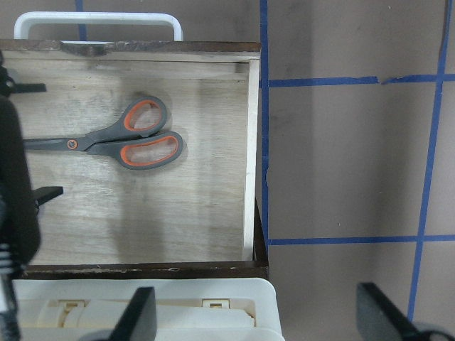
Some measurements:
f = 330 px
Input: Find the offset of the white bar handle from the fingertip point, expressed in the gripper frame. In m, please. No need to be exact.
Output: Left: 0.21m; up: 0.19m; forward: 0.18m
